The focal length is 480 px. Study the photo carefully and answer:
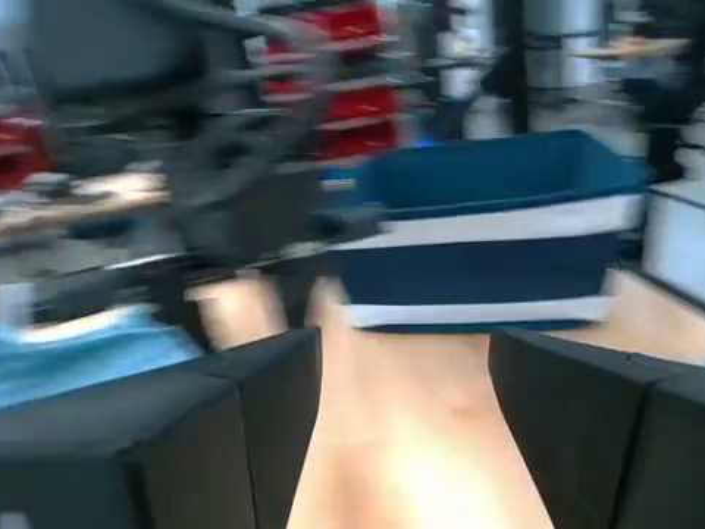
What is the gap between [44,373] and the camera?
15.35 inches

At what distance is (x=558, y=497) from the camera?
0.264ft

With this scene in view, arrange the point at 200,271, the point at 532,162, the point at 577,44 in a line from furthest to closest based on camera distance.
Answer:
the point at 577,44
the point at 532,162
the point at 200,271

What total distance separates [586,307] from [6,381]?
1.556ft

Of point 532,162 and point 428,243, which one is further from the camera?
point 532,162

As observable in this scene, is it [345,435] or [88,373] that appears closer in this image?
[345,435]

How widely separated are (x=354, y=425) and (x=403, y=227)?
0.161 m

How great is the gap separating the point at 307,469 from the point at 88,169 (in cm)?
266.4

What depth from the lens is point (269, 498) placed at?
7.7cm

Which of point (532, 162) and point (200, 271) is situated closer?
point (200, 271)

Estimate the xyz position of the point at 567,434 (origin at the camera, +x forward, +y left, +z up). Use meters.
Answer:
(0.077, -0.036, -0.028)

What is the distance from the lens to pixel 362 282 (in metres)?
0.438

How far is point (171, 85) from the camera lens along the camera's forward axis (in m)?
0.200

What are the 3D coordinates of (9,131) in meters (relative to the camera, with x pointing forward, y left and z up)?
(3.610, 2.567, 0.995)

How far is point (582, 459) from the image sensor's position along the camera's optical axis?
0.242 feet

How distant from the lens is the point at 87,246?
2131mm

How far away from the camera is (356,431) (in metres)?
0.348

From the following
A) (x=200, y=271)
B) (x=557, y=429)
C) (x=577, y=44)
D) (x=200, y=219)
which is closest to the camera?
(x=557, y=429)

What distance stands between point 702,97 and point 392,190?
0.448 m

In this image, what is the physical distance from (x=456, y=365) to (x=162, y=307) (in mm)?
253

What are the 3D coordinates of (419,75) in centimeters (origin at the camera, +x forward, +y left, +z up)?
(362.2, -51.2, 144.1)

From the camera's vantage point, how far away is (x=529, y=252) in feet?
1.239

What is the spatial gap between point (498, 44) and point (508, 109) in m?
0.084
